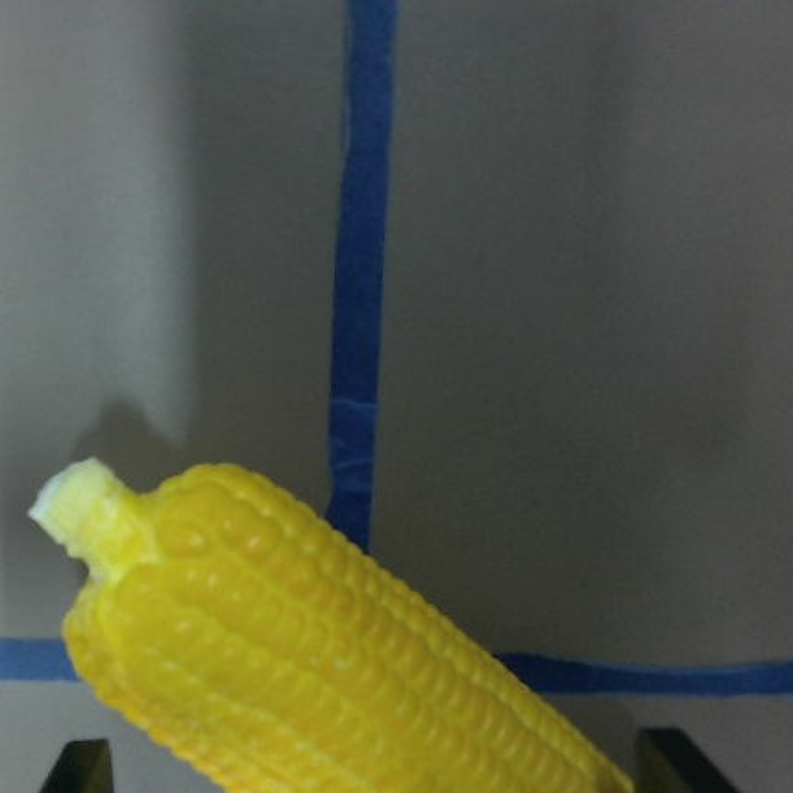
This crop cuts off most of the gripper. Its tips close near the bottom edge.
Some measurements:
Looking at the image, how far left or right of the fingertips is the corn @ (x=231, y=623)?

Left by 0.024 metres.

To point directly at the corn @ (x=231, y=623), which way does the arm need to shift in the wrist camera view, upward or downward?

Up.

